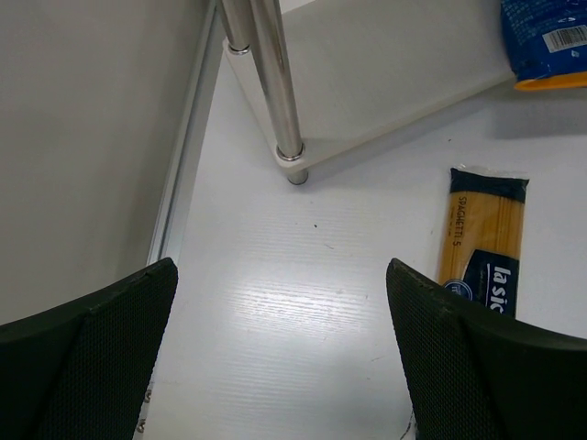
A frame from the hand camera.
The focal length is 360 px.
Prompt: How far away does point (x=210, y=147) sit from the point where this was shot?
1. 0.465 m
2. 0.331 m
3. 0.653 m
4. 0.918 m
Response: 1

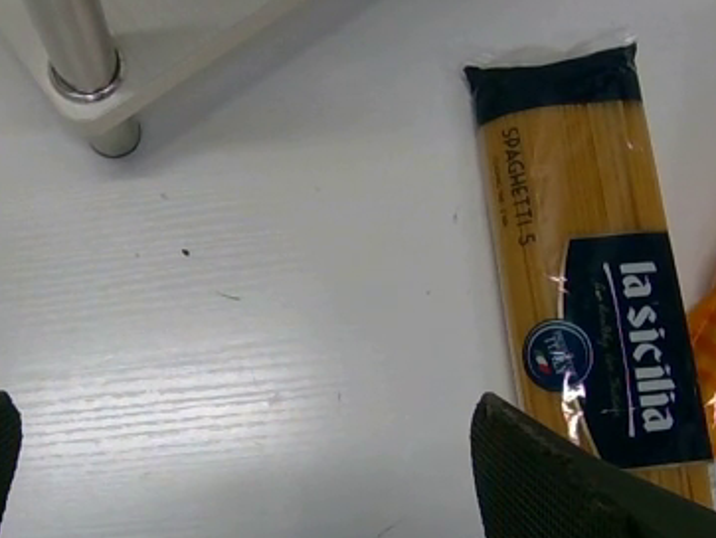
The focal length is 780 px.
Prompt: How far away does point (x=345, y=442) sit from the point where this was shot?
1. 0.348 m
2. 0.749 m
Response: 1

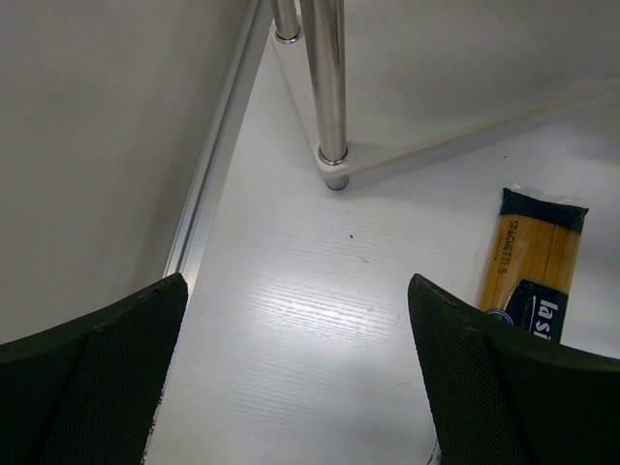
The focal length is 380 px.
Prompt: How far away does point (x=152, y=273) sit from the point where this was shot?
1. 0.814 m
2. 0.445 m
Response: 2

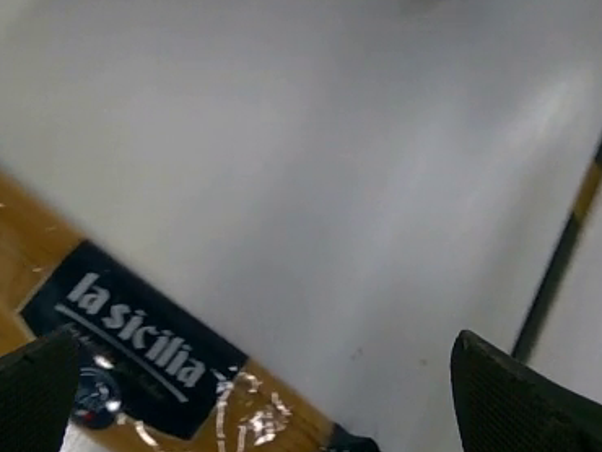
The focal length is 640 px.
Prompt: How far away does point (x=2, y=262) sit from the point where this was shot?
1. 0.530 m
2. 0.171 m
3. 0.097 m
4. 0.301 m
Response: 4

